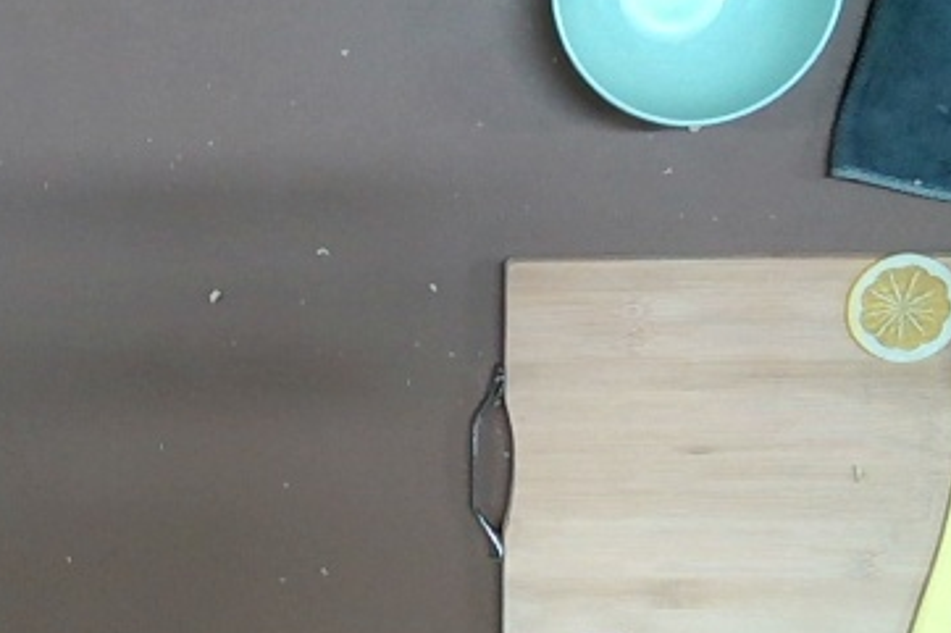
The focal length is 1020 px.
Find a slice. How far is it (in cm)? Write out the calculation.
Pixel: (905, 311)
Edge pixels: (905, 253), (905, 361)
Apparent size = 361 - 253 = 108 px
Physical size ≈ 5.7 cm
Distance from the camera = focal length * physical size / apparent size = 1020 * 5.7 / 108 = 53.8 cm
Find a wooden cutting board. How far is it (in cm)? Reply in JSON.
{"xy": [729, 479], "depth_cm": 55.9}
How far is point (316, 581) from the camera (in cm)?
60.7
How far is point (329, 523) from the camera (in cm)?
59.8
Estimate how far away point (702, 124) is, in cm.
48.1
